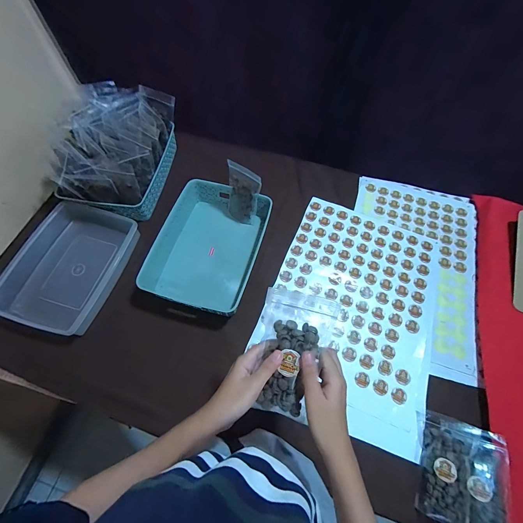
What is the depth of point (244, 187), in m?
0.677
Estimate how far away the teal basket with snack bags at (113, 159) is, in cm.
73.5
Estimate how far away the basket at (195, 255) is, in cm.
67.3
